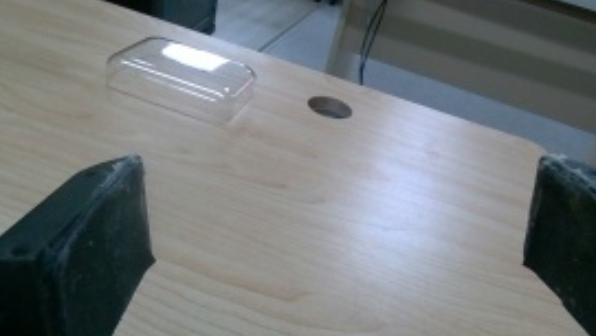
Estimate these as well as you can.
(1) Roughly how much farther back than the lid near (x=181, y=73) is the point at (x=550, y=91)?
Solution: 34.0 inches
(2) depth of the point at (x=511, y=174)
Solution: 18.4 inches
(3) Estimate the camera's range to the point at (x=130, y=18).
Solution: 24.4 inches
